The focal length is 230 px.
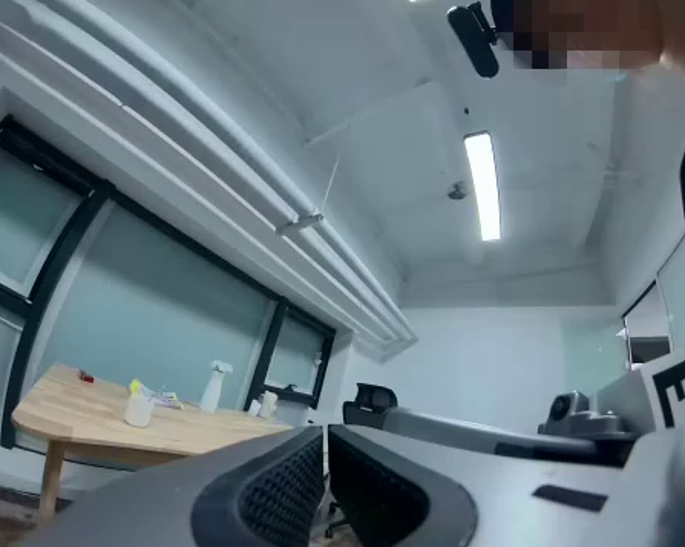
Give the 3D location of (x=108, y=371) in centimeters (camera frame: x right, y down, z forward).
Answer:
(-140.3, 54.7, 90.0)

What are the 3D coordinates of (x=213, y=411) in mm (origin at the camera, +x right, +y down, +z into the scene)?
(-696, 741, 999)

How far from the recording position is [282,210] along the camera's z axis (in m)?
1.427

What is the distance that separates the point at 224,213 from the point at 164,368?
1150 mm

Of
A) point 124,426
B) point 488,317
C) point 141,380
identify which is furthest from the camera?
point 488,317

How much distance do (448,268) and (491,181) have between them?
2020 mm

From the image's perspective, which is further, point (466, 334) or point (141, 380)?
point (466, 334)

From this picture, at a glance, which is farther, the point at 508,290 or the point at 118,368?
the point at 508,290

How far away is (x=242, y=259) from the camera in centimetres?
162.9

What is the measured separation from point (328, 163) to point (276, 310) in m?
1.639

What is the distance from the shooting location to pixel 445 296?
3.333 m

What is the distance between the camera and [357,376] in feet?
8.637

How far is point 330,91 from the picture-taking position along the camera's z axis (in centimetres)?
180.1

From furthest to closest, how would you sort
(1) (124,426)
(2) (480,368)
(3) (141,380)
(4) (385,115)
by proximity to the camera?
(2) (480,368) → (4) (385,115) → (3) (141,380) → (1) (124,426)

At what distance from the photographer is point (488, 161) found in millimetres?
1585

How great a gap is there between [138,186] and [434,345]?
3.480 m

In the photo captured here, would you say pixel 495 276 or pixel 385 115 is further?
pixel 495 276

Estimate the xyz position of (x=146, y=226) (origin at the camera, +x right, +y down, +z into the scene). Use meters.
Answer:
(-1.304, -0.365, 1.251)

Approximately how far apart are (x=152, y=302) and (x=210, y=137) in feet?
3.577

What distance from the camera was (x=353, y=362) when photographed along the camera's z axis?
2.532 m

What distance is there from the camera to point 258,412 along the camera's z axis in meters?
1.253

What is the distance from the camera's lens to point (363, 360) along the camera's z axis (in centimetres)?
281.1

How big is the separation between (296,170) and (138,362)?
1.930m
